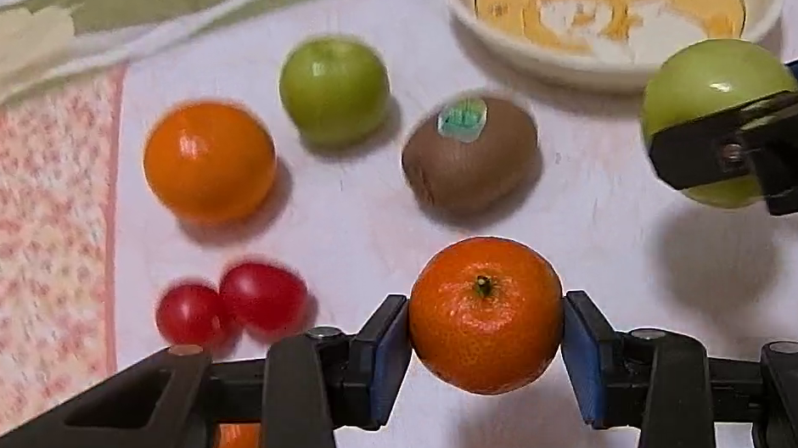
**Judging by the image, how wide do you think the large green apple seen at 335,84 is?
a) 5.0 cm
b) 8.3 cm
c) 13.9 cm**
a

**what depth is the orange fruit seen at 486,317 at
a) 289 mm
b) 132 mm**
b

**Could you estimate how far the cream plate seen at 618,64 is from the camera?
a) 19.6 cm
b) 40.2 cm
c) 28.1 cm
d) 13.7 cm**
c

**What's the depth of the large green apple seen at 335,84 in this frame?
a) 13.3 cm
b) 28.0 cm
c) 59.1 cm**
b

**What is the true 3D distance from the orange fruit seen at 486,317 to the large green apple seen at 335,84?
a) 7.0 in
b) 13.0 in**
a

